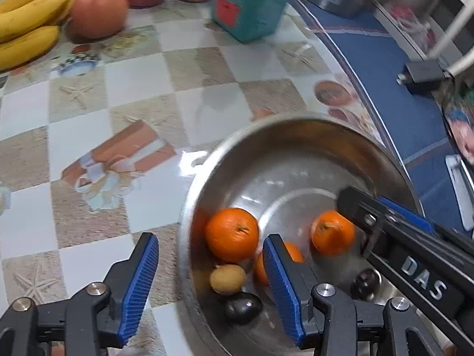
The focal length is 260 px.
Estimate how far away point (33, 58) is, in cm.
25.9
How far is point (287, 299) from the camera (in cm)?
7.7
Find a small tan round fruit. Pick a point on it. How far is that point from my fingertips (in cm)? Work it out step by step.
Where the fingertips would meet: at (207, 237), depth: about 13.1 cm
Small tan round fruit: at (228, 278), depth: about 17.2 cm
Ahead = object depth - fingertip depth = 17.2 - 13.1 = 4.1 cm
Right of the fingertips: about 1.5 cm
Down from the fingertips: about 4.2 cm
Total distance = sqrt(ahead^2 + right^2 + down^2) = sqrt(4.1^2 + 1.5^2 + 4.2^2) = 6.1 cm
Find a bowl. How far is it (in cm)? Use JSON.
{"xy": [285, 168], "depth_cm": 23.0}
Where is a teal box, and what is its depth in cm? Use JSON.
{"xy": [247, 16], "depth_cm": 25.3}
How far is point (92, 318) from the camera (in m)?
0.061
